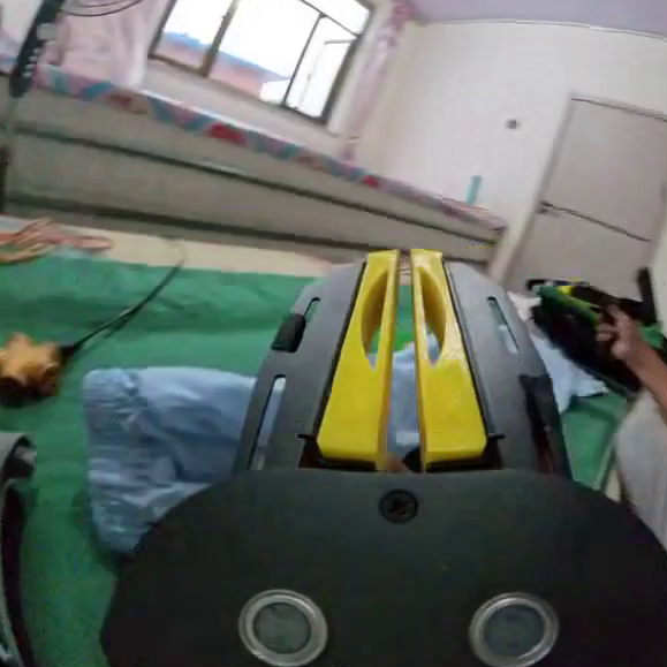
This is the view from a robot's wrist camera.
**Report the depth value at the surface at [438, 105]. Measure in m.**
About 3.228 meters

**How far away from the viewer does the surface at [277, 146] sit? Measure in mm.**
About 1414 millimeters

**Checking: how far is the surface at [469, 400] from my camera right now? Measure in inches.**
About 2.8 inches

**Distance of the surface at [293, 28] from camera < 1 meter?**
No

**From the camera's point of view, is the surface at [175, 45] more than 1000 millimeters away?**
Yes

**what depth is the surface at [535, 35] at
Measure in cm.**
About 212.8 centimeters

